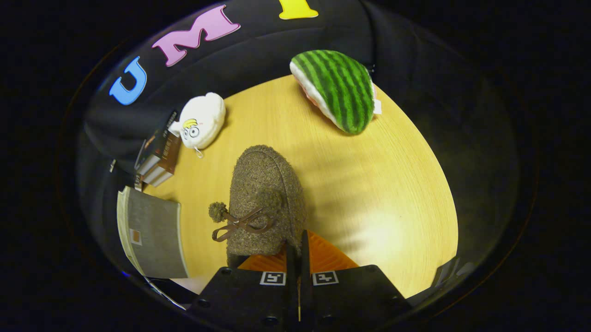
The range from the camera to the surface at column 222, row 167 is 34 centimetres.
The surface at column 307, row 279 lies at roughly 6 centimetres from the camera.
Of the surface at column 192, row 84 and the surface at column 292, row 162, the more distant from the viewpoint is the surface at column 192, row 84.
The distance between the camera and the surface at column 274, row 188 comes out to 14 centimetres.
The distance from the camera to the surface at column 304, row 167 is 27 centimetres.
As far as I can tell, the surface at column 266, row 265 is 8 centimetres from the camera.
